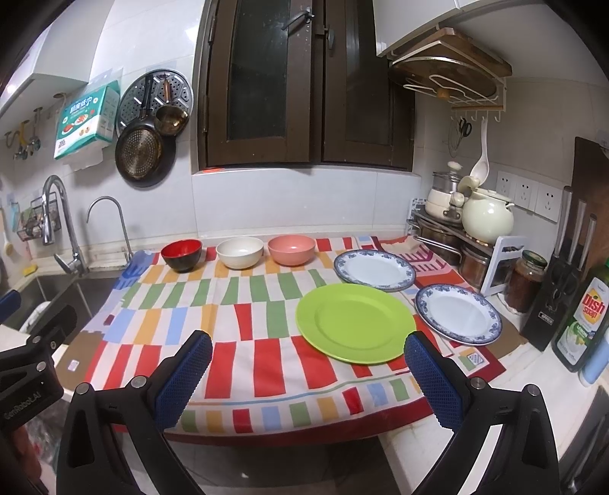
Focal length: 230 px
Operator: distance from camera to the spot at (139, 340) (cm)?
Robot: about 34.1 cm
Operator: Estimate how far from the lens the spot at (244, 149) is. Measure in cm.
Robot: about 63.7 cm
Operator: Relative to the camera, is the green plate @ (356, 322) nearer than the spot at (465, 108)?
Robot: yes
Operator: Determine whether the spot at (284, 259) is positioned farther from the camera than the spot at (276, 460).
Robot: yes
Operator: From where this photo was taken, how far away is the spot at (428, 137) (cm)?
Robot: about 67.3 cm
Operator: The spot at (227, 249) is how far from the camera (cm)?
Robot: about 64.0 cm
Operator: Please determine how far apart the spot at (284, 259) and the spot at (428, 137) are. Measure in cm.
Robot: about 66.3 cm
